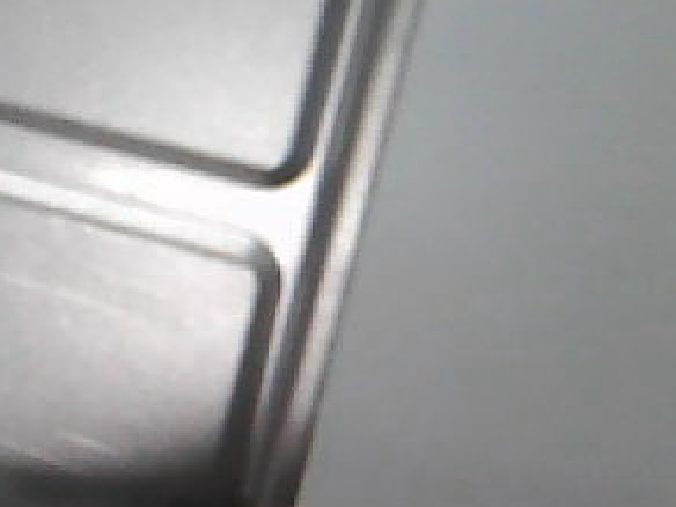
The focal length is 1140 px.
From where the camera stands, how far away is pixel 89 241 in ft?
0.397

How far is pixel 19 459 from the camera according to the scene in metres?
0.123

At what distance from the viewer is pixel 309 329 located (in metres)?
0.115

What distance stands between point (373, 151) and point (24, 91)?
0.038 meters

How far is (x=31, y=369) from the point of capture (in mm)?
122

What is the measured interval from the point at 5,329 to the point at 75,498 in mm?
20

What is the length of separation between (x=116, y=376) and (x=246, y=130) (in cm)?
3.0

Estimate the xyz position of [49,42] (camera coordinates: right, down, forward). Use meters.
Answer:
(-0.030, -0.022, 0.119)

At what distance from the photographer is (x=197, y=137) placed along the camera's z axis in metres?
0.119

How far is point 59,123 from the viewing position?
12.0 centimetres

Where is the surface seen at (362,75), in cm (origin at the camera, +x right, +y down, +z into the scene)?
(0.2, -1.8, 11.5)

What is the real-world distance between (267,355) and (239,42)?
3.3 cm

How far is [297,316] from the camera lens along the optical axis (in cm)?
11.6

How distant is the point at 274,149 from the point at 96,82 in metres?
0.020

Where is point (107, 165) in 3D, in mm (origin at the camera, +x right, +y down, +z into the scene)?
(-24, -9, 119)

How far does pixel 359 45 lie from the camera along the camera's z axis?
114 mm

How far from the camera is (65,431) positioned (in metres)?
0.122

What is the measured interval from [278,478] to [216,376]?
1.3cm
